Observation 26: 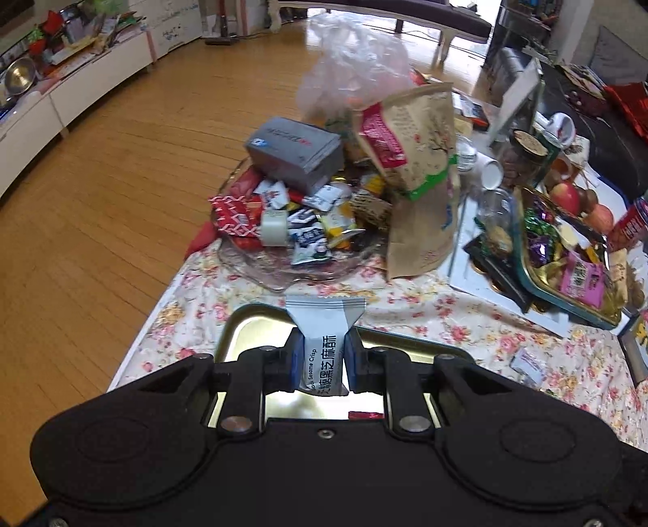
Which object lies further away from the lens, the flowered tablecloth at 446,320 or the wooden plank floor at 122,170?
The wooden plank floor sits farther back.
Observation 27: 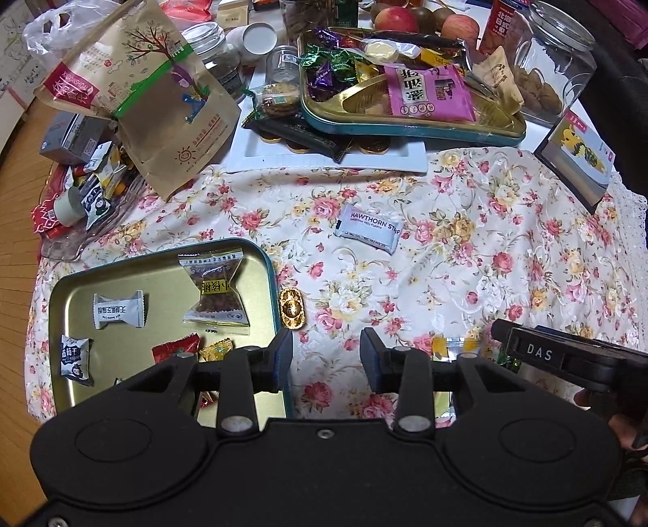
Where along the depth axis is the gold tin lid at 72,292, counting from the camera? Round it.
The depth is 0.29 m.
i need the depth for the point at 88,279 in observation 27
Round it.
Depth: 0.29 m.
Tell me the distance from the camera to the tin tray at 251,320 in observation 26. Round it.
The depth is 0.35 m.
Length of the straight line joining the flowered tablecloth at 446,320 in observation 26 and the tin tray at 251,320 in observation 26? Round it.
My estimate is 0.25 m.
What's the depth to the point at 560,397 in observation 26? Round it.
I'd say 0.31 m.
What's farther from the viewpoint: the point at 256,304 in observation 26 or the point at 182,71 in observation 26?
That would be the point at 182,71 in observation 26.
